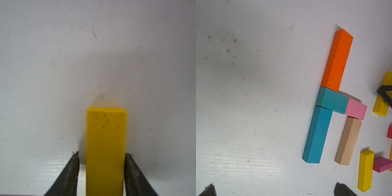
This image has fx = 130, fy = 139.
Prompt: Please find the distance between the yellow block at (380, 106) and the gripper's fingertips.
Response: 0.311 m

